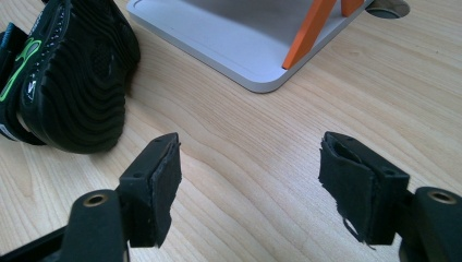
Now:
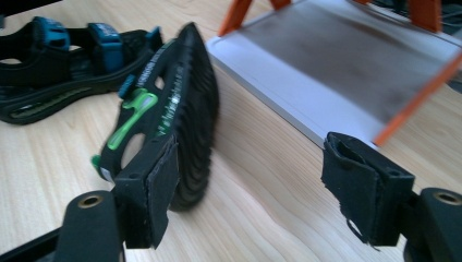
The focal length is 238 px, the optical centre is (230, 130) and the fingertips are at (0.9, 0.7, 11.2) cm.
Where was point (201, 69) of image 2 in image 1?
[91, 11]
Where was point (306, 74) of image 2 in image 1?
[225, 18]
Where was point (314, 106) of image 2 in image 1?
[230, 45]
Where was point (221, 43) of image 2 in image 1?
[142, 1]
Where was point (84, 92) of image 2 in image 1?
out of view
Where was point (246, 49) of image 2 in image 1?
[169, 4]
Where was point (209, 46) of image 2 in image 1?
[130, 6]
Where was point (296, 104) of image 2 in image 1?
[213, 45]
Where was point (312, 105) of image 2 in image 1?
[228, 44]
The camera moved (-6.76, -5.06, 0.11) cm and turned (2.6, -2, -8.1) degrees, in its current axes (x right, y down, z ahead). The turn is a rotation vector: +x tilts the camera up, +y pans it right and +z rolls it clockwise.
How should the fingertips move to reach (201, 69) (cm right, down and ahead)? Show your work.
Match in image 1: (91, 11)
Lens distortion: small
Without the rotation = (91, 11) rotated by (-2.6, 2, 8.1) degrees = (121, 9)
Parallax in x = 121 - 201 = -80 px
Pixels from centre = 121 - 230 = -109 px
Depth = (focal length · move right - pixels from centre · move ahead) / parallax = (238 · (-6.76) - (-109) · 0.11) / (-80) = (-1608.88 - (-11.99)) / (-80) = -1596.89 / (-80) = 20.0 cm
Right of the camera = (x - centre x) · depth / focal length = (201 - 230) · 20.0 / 238 = -2.4 cm
Down from the camera = (y - centre y) · depth / focal length = (69 - 130) · 20.0 / 238 = -5.1 cm
From the fingertips = (right, down, depth) - fingertips = (-2.4, -5.1, 20.0) - (0.9, 0.7, 11.2) = (-3.3, -5.8, 8.8) cm
Between the fingers? no
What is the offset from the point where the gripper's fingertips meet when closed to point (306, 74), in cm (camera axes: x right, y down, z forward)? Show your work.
Match in image 1: (225, 18)
Lens distortion: small
Without the rotation = (225, 18) rotated by (-2.6, 2, 8.1) degrees = (248, 32)
Parallax in x = 248 - 306 = -58 px
Pixels from centre = 248 - 230 = 18 px
Depth = (focal length · move right - pixels from centre · move ahead) / parallax = (238 · (-6.76) - 18 · 0.11) / (-58) = (-1608.88 - 1.98) / (-58) = -1610.86 / (-58) = 27.8 cm
Right of the camera = (x - centre x) · depth / focal length = (306 - 230) · 27.8 / 238 = 8.9 cm
Down from the camera = (y - centre y) · depth / focal length = (74 - 130) · 27.8 / 238 = -6.5 cm
From the fingertips = (right, down, depth) - fingertips = (8.9, -6.5, 27.8) - (0.9, 0.7, 11.2) = (8.0, -7.2, 16.6) cm
Between the fingers? no
